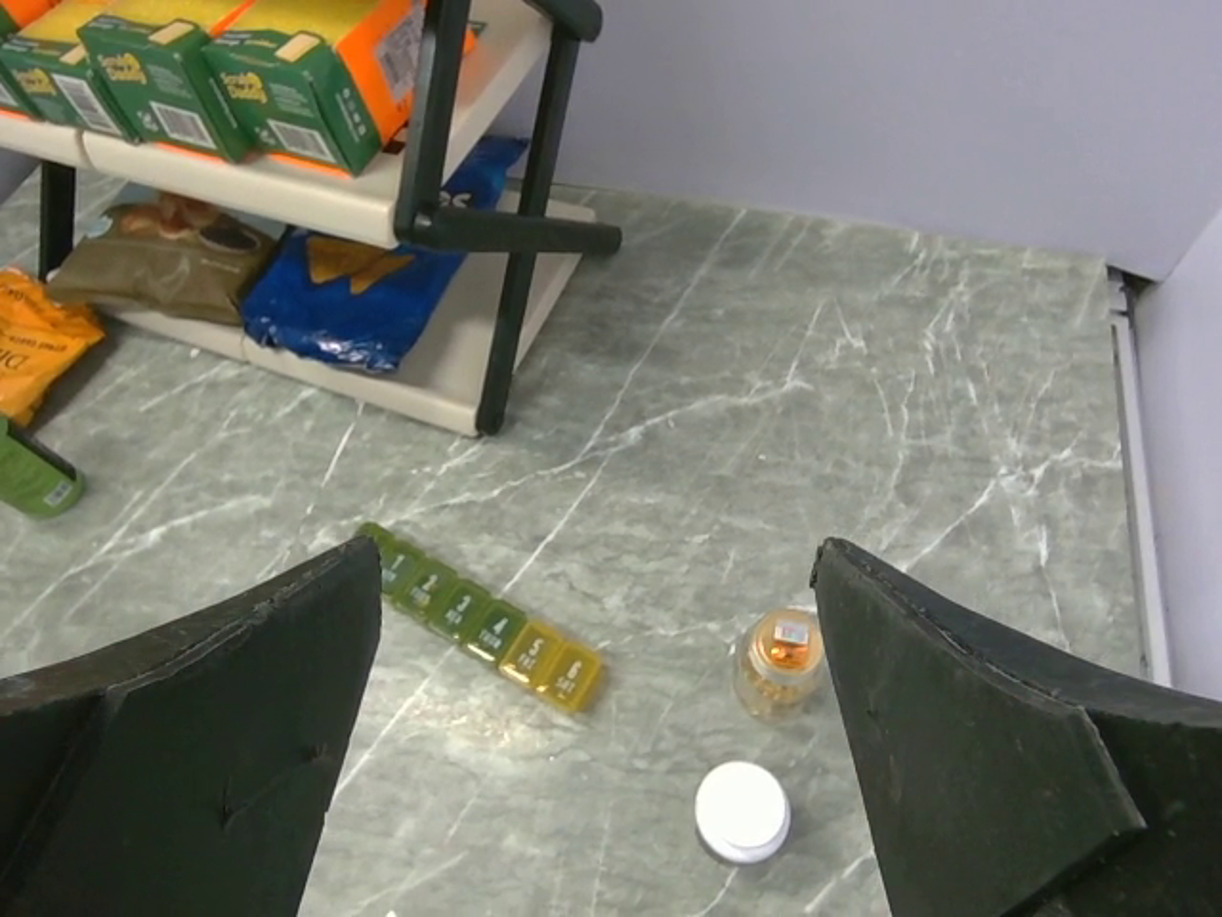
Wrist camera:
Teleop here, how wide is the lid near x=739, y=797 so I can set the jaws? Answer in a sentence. I'd estimate 4.7 centimeters.
